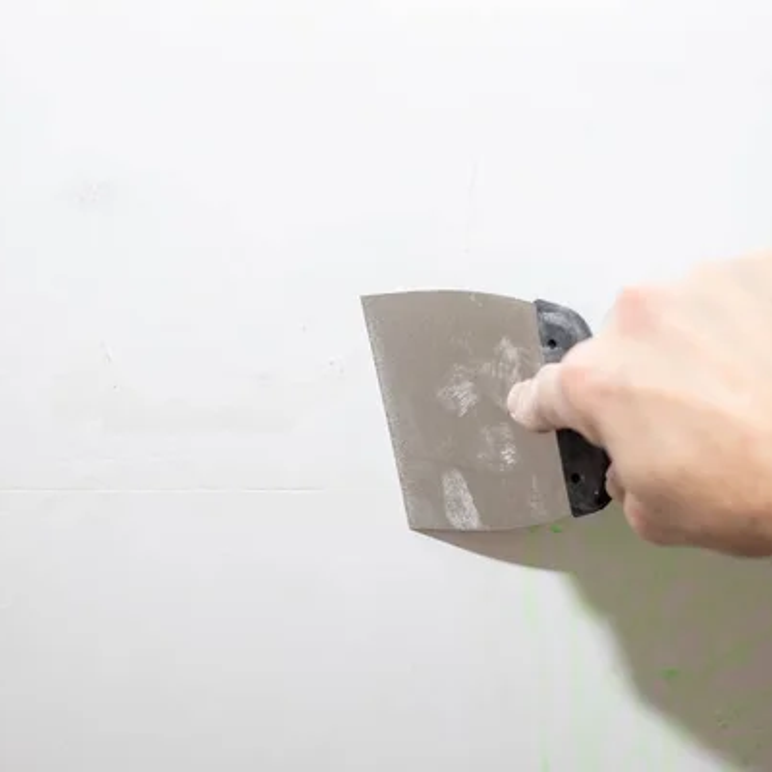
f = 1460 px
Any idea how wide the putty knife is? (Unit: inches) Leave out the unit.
3.7
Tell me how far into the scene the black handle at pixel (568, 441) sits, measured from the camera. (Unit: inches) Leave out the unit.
23.3
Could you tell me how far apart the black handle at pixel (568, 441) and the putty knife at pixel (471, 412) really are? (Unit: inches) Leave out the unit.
1.8
